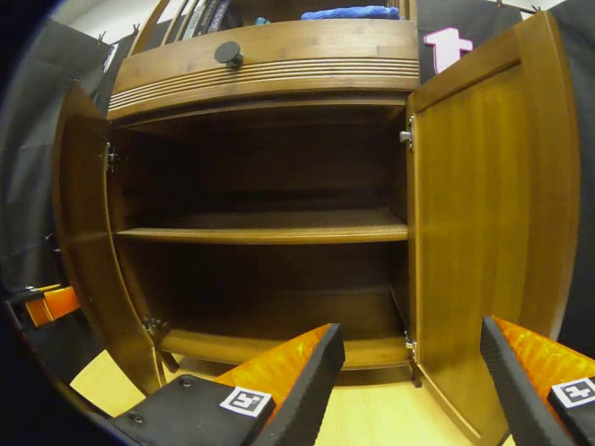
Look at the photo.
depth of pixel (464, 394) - 10.6 in.
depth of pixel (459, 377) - 11.1 in.
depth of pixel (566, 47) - 21.8 in.
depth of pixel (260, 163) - 35.1 in.
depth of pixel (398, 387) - 19.9 in.
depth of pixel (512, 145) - 6.3 in.
